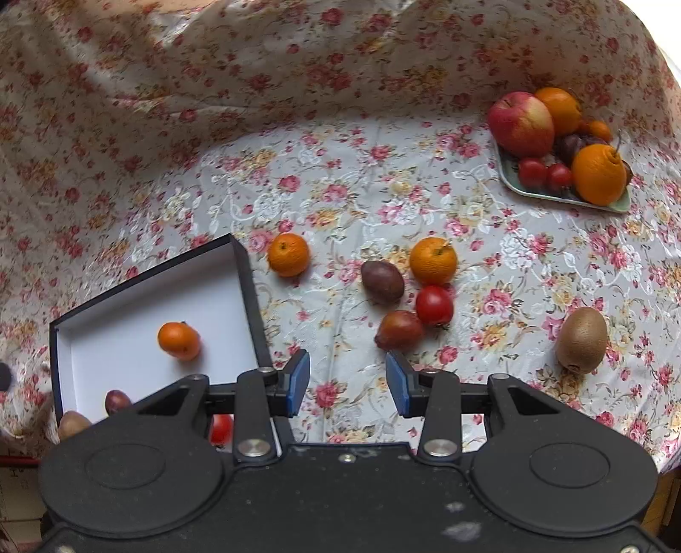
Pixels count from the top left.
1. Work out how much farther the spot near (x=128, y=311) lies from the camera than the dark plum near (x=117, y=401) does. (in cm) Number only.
6.0
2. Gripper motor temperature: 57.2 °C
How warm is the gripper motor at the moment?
57.2 °C
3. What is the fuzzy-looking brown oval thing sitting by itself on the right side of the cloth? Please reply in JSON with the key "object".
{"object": "kiwi"}
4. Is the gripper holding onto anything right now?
No, it's empty.
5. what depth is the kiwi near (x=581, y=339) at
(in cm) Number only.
20.8
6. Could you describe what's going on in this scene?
A dark gripper with blue-tipped fingers is reaching over a floral cloth with various fruits scattered on it. Some of the produce sits in a white box with black edges on the left, and more is piled on a small pale green dish at the upper right.
